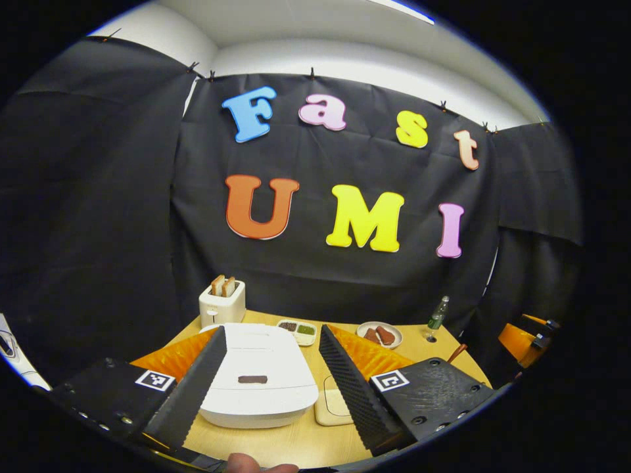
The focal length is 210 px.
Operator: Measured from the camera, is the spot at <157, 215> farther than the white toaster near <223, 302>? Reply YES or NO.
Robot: YES
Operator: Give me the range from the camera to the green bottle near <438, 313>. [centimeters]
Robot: 66.1 centimeters, roughly.
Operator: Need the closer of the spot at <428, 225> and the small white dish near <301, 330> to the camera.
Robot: Pretty sure it's the small white dish near <301, 330>.
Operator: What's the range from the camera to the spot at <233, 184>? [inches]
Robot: 31.1 inches or so.
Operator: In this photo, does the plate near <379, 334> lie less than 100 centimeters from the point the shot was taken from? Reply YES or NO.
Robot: YES
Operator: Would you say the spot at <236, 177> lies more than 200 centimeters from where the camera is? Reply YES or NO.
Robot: NO
